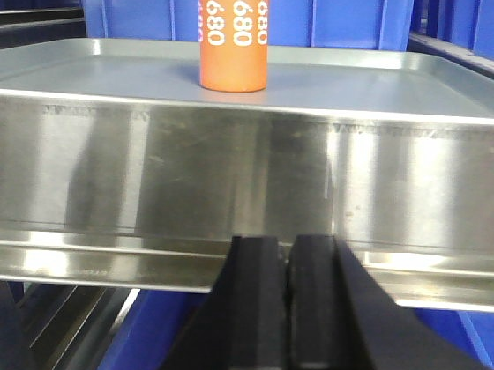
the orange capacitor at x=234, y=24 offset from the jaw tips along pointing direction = 0.179m
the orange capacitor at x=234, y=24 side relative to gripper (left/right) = Left
